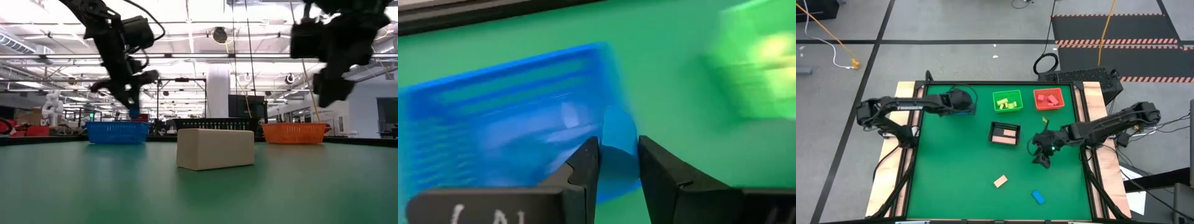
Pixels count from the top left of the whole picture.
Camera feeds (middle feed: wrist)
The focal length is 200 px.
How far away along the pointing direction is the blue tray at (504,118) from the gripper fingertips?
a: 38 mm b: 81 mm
b
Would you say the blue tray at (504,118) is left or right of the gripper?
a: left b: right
a
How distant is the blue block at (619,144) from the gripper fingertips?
22 mm
